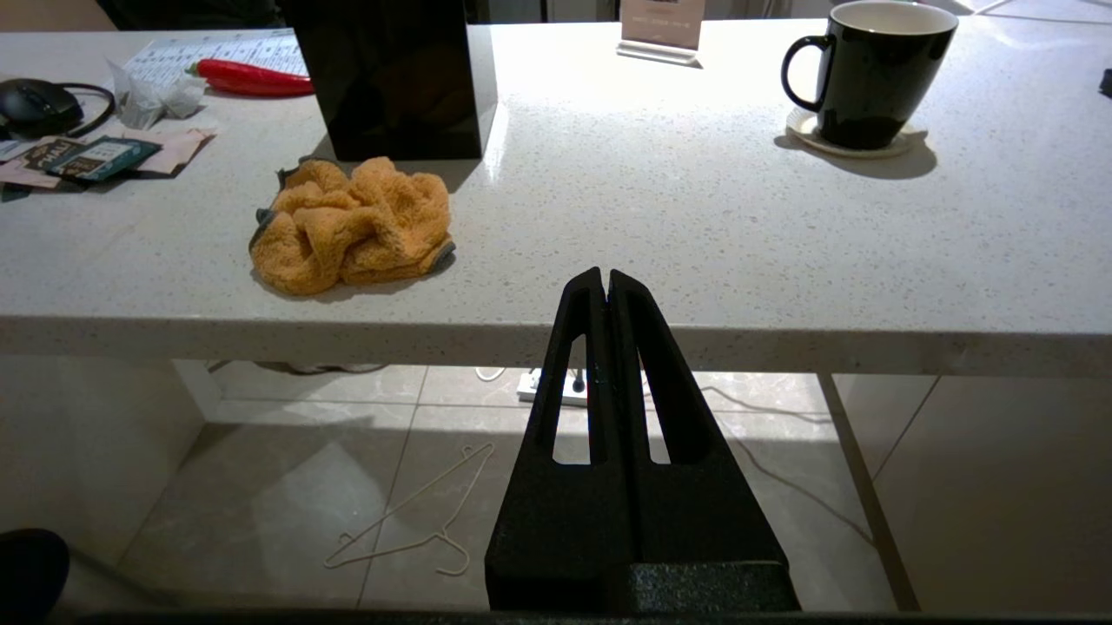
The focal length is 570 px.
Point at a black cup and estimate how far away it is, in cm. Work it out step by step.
Location: (886, 40)
Endpoints: (807, 36), (924, 94)
Size in the image = sqrt((924 - 807)^2 + (94 - 36)^2) = 131 px
True size ≈ 10.5 cm
Distance from the camera = focal length * true size / size in the image = 570 * 10.5 / 131 = 45.7 cm
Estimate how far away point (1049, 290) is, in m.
0.35
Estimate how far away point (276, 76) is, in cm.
61.1
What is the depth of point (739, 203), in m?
0.43
